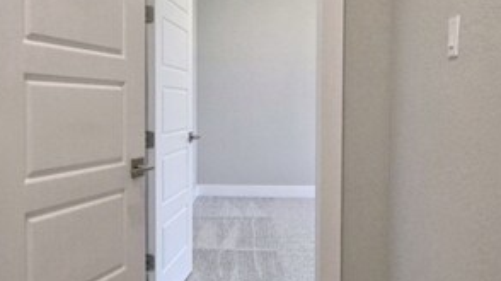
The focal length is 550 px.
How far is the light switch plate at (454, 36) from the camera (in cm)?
164.6
